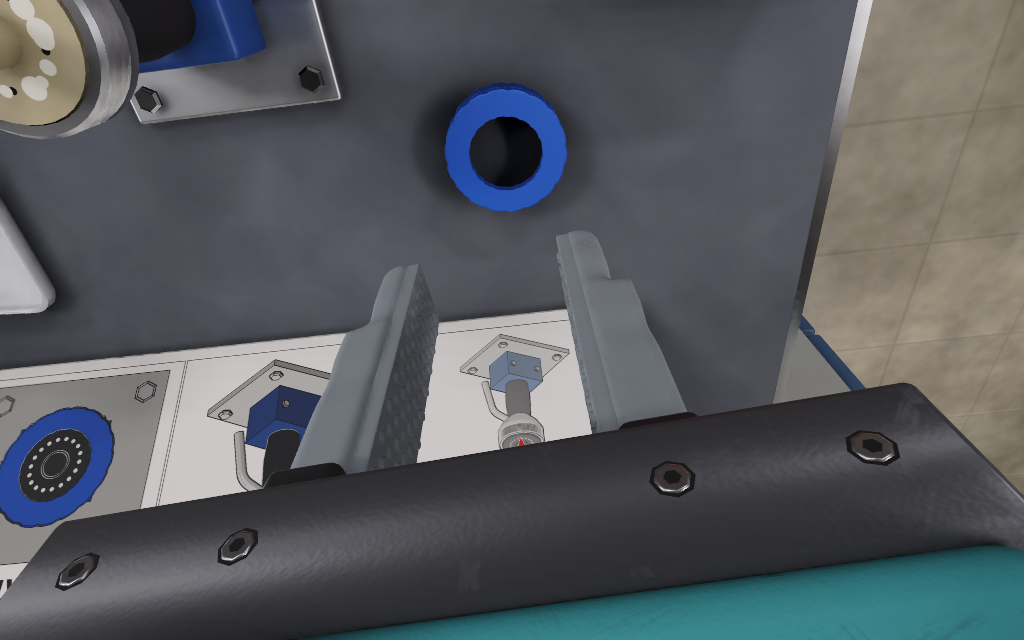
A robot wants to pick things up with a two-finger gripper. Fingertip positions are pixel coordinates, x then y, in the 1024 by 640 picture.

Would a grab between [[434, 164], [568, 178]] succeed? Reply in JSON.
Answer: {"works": true}

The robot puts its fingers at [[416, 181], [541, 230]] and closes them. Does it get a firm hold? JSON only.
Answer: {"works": false, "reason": "slips"}

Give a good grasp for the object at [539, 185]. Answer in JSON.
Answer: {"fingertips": [[425, 150], [583, 141]]}

